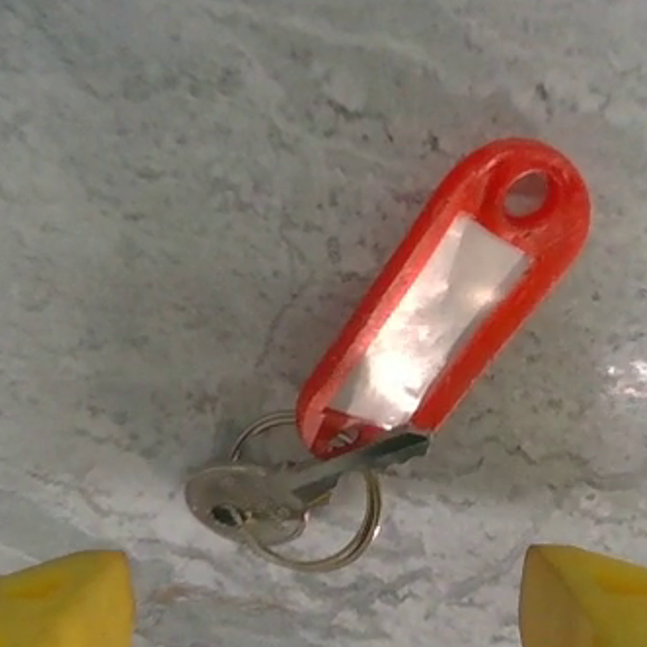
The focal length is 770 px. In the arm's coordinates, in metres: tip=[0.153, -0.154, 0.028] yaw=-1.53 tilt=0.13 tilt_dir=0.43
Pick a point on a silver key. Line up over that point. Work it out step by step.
Silver key: at (264, 494)
Where the gripper would land: (328, 503)
Offset right in the image ~ -0.009 m
Offset up in the image ~ 0.001 m
Image right, in the arm's axes = (cos(yaw), sin(yaw)) = (cos(-1.53), sin(-1.53)) = (0.041, -0.999)
Image up, in the arm's axes = (-sin(yaw), cos(yaw)) = (0.999, 0.041)
Move = offset right * image right + offset up * image up = -0.009 * (0.041, -0.999) + 0.001 * (0.999, 0.041) = (0.001, 0.009) m
Goal = tip + move = (0.153, -0.154) + (0.001, 0.009) = (0.154, -0.145) m
Length of the move = sqrt(0.001**2 + 0.009**2) = 0.009 m
Already lined up (within 0.02 m)? 0.009 < 0.02, so yes
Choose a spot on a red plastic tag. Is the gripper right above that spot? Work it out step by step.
Red plastic tag: at (449, 303)
Where the gripper would land: (328, 503)
Offset right in the image ~ 0.015 m
Offset up in the image ~ 0.031 m
Image right, in the arm's axes = (cos(yaw), sin(yaw)) = (cos(-1.53), sin(-1.53)) = (0.041, -0.999)
Image up, in the arm's axes = (-sin(yaw), cos(yaw)) = (0.999, 0.041)
Move = offset right * image right + offset up * image up = 0.015 * (0.041, -0.999) + 0.031 * (0.999, 0.041) = (0.032, -0.014) m
Goal = tip + move = (0.153, -0.154) + (0.032, -0.014) = (0.185, -0.168) m
Length of the move = sqrt(0.032**2 + (-0.014)**2) = 0.035 m
Lined up (within 0.02 m)? 0.035 >= 0.02, so no
